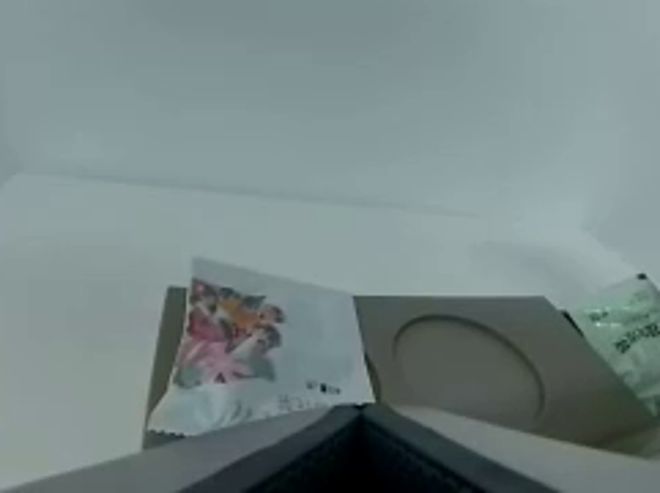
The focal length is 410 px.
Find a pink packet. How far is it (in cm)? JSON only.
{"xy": [253, 346], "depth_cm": 16.1}
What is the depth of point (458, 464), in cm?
7.3
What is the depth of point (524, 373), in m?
0.20
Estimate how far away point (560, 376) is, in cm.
20.3
